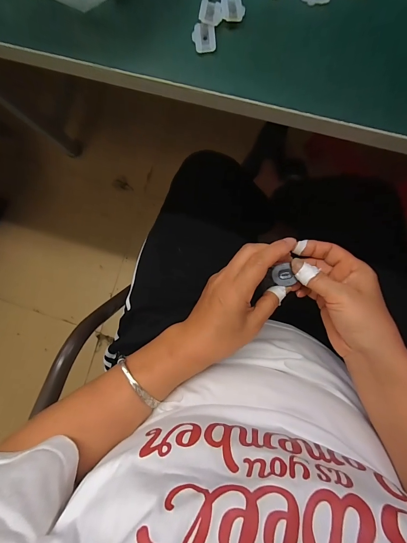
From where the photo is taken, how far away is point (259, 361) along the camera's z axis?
32.6cm

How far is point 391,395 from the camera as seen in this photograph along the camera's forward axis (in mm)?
262

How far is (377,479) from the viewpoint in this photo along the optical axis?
21.7 cm

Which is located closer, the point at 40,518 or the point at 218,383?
the point at 40,518

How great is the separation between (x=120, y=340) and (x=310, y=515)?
34.4 centimetres

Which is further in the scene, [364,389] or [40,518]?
[364,389]

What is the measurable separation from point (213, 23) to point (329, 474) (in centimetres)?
33.9

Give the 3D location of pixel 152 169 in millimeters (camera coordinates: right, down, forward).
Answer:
(-175, -346, 979)

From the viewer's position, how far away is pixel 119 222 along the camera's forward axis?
1009 millimetres

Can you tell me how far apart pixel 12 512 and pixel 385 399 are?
0.30m

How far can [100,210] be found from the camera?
1.02 metres

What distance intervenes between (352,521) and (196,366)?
0.17 metres

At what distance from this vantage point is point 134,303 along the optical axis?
0.47 metres

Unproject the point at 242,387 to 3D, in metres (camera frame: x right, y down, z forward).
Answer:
(0.040, 0.120, 0.296)

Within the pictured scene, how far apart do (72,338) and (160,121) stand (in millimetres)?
795

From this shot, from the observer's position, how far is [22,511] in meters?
0.19

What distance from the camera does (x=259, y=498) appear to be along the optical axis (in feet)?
0.57

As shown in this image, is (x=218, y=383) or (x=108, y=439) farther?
(x=218, y=383)

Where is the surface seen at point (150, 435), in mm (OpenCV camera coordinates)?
(-42, 131, 230)

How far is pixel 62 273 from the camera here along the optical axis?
1.04 meters

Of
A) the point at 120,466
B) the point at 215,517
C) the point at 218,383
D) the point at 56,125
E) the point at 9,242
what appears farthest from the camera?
the point at 9,242

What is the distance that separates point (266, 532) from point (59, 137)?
101.5cm

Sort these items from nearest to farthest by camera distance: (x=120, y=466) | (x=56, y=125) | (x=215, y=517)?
(x=215, y=517) < (x=120, y=466) < (x=56, y=125)
